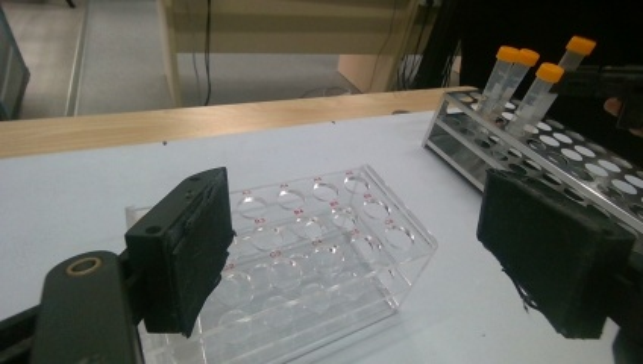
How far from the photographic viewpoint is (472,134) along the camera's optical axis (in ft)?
1.190

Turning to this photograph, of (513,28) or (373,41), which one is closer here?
(513,28)

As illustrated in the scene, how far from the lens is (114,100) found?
5.400ft

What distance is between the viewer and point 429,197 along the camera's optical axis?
0.339m

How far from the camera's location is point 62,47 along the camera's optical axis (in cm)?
201.0

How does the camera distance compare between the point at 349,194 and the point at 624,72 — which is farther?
the point at 624,72

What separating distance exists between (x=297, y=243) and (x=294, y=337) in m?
0.063

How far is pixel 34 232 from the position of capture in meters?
0.231

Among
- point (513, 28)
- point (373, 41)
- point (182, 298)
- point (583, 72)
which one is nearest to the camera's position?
point (182, 298)

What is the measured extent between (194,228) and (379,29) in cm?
180.0

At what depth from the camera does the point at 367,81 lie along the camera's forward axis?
6.630 feet

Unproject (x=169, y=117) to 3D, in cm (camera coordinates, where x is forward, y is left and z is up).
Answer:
(40.6, 18.8, 8.0)

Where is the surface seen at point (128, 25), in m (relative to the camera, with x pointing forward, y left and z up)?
(2.499, 1.476, 1.201)

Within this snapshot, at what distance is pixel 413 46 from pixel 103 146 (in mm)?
1767

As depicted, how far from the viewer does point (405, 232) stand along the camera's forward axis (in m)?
0.195

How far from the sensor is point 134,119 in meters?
0.392

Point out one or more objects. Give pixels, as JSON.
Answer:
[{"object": "clear rack", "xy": [319, 251]}]

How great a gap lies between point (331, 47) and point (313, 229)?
1598 mm
